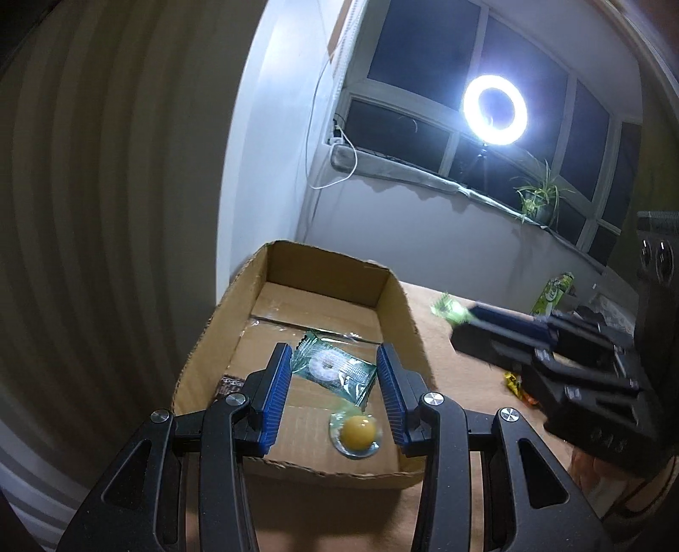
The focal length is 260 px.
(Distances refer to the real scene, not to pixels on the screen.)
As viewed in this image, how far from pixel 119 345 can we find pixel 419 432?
0.302m

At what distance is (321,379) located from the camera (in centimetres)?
11.0

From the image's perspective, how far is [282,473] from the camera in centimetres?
10.3

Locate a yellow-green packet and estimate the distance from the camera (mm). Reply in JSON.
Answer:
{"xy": [553, 293], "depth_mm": 863}

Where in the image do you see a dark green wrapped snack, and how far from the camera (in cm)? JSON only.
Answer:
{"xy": [335, 367], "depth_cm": 11.4}

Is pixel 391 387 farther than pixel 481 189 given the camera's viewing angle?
No

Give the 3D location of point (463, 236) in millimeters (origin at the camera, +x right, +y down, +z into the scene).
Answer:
(450, -163, 822)

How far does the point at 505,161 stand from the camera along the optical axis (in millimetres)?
821

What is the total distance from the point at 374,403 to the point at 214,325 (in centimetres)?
15.0

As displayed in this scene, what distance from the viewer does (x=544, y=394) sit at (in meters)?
0.069

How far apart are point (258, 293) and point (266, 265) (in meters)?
0.040

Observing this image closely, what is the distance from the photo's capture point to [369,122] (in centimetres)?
130.7

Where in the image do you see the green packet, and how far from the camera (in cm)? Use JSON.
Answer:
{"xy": [450, 308], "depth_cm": 12.6}

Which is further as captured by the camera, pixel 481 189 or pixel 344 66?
pixel 481 189

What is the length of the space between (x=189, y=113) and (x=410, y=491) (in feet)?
0.983

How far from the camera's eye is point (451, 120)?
1.234 meters

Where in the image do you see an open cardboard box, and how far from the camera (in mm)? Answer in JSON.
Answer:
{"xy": [394, 293], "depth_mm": 302}

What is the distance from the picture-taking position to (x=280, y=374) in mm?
96

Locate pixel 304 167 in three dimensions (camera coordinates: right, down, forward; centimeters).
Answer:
(-6.9, -27.3, 57.0)

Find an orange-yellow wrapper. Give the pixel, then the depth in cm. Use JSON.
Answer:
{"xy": [515, 386], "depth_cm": 26.4}

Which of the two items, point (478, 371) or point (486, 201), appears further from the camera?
point (486, 201)

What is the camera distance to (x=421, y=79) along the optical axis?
1.125 metres
